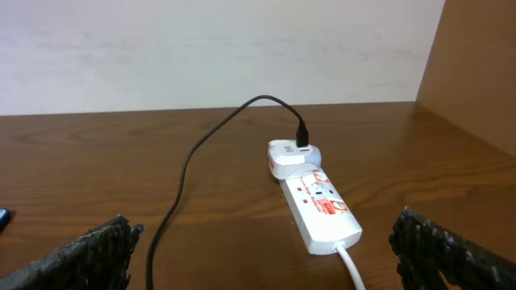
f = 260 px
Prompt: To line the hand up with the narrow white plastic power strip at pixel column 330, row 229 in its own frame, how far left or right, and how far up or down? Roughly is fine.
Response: 8 centimetres right / 13 centimetres down.

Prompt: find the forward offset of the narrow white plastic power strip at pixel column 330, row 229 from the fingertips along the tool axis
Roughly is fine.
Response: 15 centimetres.

